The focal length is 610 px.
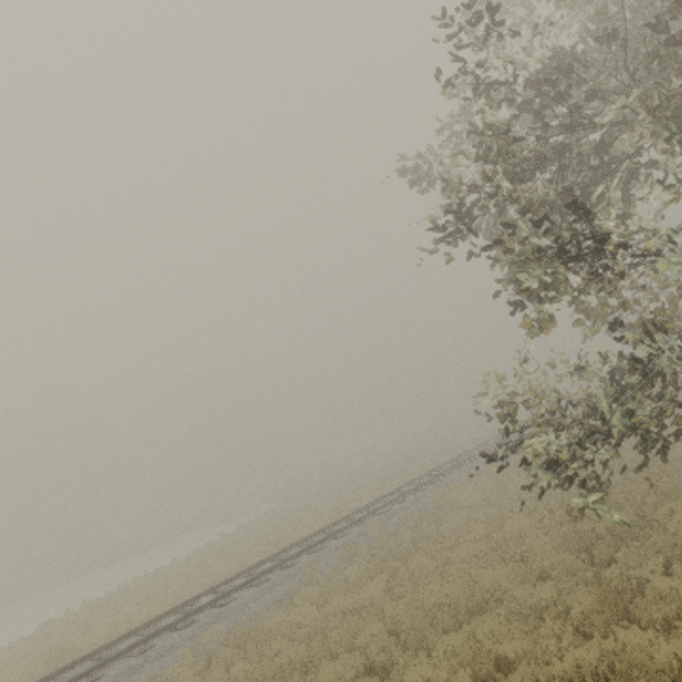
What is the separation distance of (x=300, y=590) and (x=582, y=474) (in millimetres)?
8457

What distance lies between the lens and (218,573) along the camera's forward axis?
2220 cm

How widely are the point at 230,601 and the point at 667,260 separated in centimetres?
1312

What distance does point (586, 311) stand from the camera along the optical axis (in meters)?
7.41

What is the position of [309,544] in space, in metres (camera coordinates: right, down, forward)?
(-0.91, 6.40, 18.40)

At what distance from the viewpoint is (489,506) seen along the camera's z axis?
54.7 ft

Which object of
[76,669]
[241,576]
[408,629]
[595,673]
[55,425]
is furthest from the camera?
[55,425]

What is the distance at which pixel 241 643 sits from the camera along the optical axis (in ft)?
39.8

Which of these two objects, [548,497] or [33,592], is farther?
[33,592]

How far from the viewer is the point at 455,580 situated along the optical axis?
11.5 meters

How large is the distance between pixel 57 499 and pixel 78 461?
509 centimetres

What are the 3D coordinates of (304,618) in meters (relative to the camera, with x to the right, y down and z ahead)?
(-0.73, 5.79, 12.14)

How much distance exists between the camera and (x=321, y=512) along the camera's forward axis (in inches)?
1153

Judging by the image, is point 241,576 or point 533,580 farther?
point 241,576

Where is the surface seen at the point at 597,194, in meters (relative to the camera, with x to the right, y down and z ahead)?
(3.82, -2.11, 8.88)

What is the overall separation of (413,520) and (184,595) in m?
8.34

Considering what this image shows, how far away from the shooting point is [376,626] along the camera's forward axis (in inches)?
385

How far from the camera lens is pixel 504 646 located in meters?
7.51

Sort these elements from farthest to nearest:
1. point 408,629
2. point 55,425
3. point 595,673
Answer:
point 55,425, point 408,629, point 595,673

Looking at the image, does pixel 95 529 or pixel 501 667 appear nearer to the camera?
pixel 501 667
